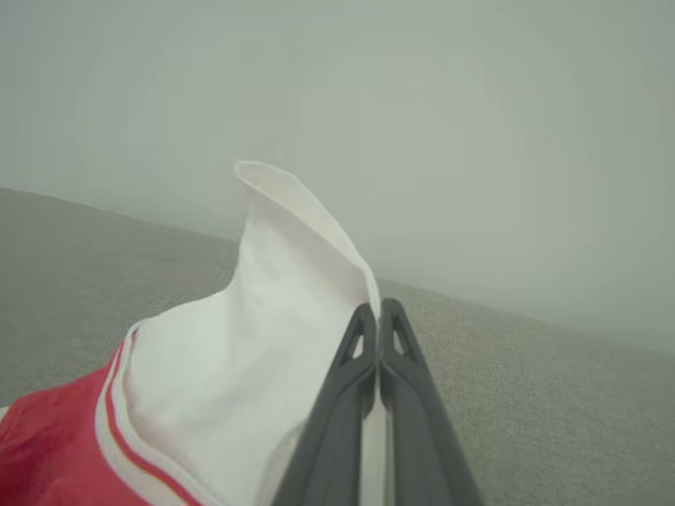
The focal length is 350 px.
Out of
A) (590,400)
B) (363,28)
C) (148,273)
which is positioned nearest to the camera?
(590,400)

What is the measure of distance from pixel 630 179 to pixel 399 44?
28.0 cm

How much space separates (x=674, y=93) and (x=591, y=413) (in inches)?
12.34

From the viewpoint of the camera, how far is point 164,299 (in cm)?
25.8

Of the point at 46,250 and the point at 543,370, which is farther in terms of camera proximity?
the point at 46,250

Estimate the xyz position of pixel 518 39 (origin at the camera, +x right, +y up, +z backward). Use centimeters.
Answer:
(17.5, 20.8, -33.4)

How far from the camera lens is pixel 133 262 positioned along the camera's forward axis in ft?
0.982

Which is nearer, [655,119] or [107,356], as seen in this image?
[107,356]

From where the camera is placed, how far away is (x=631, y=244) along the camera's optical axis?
1.169ft

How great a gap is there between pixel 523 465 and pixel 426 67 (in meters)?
0.375

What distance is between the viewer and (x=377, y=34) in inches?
15.10

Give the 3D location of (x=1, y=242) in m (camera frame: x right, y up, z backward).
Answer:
(-0.289, 0.009, -0.319)

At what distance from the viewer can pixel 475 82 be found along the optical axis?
363 mm

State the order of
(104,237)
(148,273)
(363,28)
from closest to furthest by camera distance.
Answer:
(148,273) < (104,237) < (363,28)

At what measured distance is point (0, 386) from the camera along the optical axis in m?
0.189

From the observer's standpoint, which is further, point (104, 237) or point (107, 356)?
point (104, 237)

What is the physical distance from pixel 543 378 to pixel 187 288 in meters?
0.260

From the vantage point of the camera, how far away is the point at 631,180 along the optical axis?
0.335 m

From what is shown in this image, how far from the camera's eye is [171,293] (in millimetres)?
265

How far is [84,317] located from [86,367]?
0.049 metres

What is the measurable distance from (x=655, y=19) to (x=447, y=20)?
0.185m

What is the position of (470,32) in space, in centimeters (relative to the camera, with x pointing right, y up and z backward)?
(13.3, 22.0, -34.9)

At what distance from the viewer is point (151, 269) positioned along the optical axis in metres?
0.291
